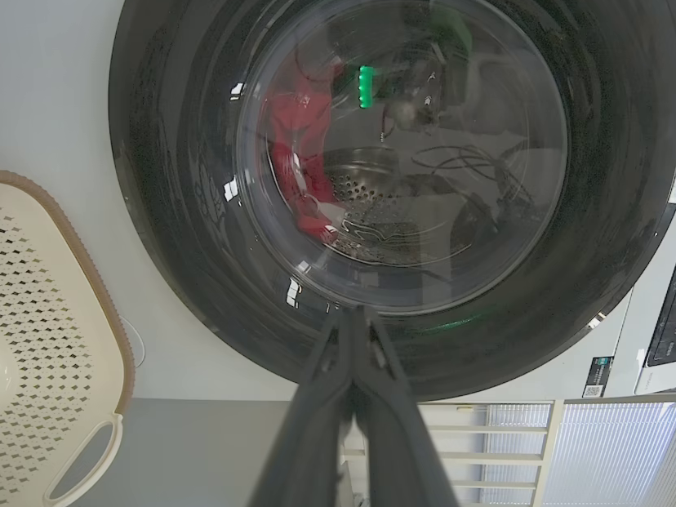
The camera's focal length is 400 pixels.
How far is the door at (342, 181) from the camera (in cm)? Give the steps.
Physical size ≈ 42.2 cm
Edge pixels: (121, 181), (673, 181)
Size in pixels = 673 - 121 = 552 px
Distance = focal length · physical size / size in pixels = 400 · 42.2 / 552 = 30.6 cm
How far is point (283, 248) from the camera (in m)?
0.399
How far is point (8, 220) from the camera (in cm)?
35.0
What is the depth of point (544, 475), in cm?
144.0
